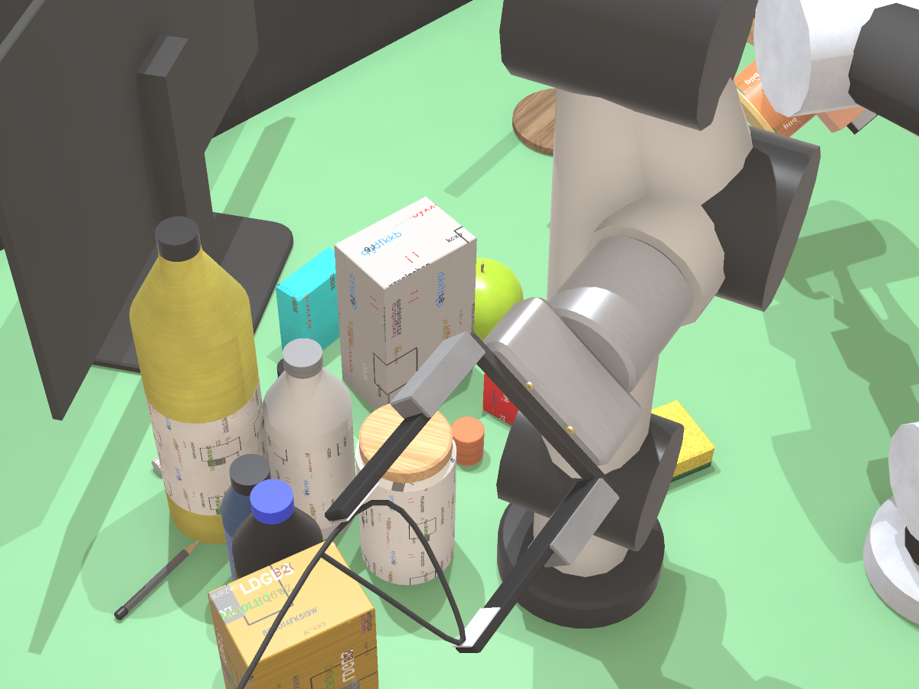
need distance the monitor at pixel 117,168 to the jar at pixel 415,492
36.7 cm
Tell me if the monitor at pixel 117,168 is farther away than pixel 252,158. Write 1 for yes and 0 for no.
0
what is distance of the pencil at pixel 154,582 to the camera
118.9 cm
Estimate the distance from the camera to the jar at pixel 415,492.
110.5 cm
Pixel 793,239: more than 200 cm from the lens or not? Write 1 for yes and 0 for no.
0
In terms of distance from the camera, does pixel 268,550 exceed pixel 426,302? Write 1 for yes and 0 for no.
0
